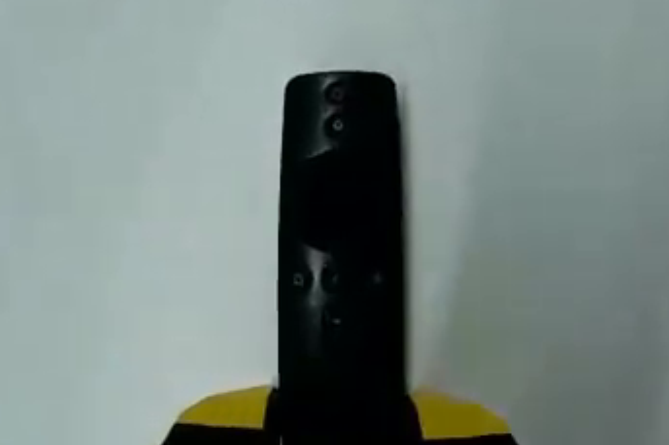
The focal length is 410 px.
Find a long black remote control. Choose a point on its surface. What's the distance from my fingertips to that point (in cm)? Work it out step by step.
Where the fingertips would meet: at (338, 346), depth ≈ 12.4 cm
Long black remote control: at (339, 228), depth ≈ 11.4 cm
Forward = object depth - fingertip depth = 11.4 - 12.4 = -1.0 cm
Right of the fingertips ≈ 0.1 cm
Down from the fingertips ≈ -3.9 cm
Total distance = √(forward² + right² + down²) = √((-1.0)² + 0.1² + (-3.9)²) = 4.0 cm
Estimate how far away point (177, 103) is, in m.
0.143
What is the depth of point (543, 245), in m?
0.127
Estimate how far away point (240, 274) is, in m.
0.129
